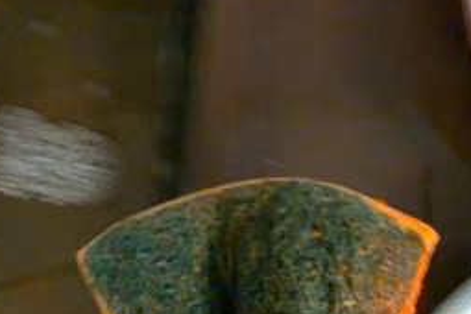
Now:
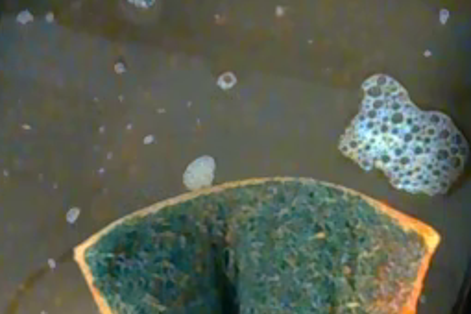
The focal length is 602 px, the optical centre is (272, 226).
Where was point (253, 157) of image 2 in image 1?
out of view
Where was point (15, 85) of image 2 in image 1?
out of view
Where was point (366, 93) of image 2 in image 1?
[8, 123]
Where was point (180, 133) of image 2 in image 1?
out of view
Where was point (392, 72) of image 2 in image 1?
[29, 99]
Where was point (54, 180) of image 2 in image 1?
out of view
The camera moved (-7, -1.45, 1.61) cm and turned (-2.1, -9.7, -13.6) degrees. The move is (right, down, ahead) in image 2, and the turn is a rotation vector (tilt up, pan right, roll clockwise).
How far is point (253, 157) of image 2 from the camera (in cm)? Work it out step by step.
Same point in image 1: out of view, so can't triangulate
Depth by eye: about 18.4 cm
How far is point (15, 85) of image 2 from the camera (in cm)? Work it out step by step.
Same point in image 1: out of view, so can't triangulate
Depth by eye: about 18.2 cm
